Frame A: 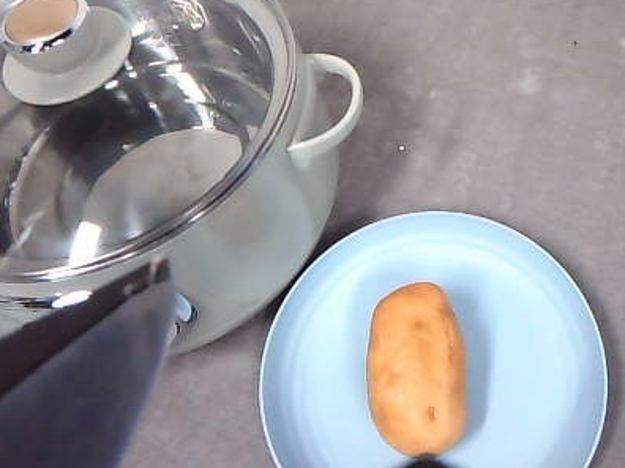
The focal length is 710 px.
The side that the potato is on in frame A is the right.
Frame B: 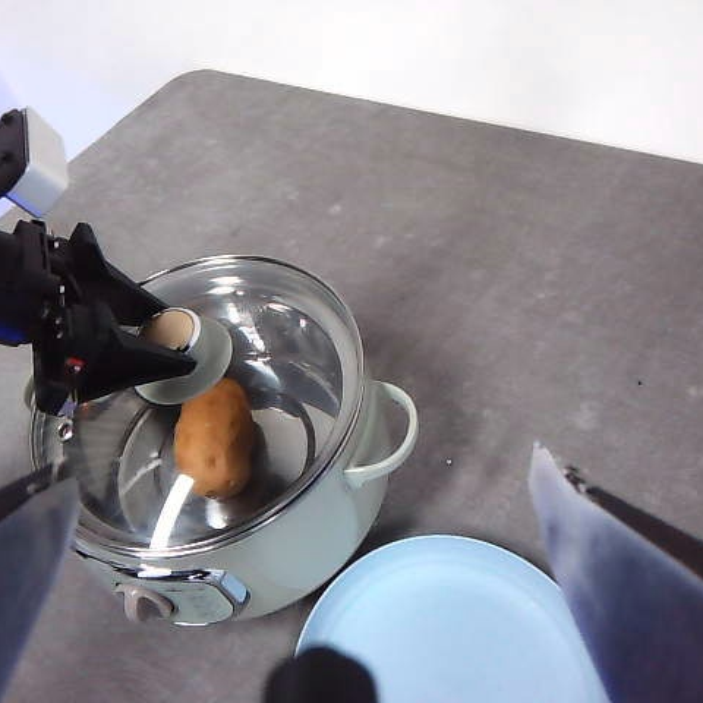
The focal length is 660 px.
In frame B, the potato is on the left.
